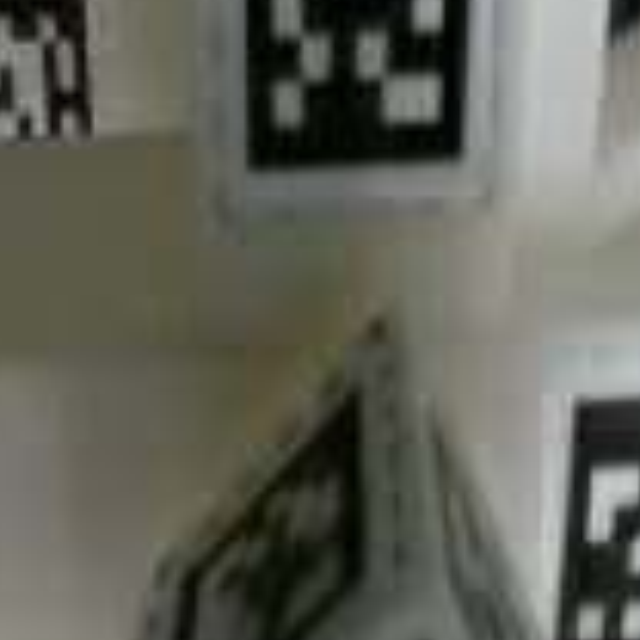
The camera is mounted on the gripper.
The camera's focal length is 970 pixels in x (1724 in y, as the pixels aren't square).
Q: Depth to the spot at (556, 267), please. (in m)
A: About 0.108 meters from the camera.
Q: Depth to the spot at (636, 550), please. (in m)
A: About 0.112 meters from the camera.
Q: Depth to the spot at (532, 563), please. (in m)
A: About 0.112 meters from the camera.
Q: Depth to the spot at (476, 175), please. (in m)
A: About 0.098 meters from the camera.
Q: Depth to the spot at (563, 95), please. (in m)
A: About 0.105 meters from the camera.
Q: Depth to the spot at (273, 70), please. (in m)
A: About 0.092 meters from the camera.
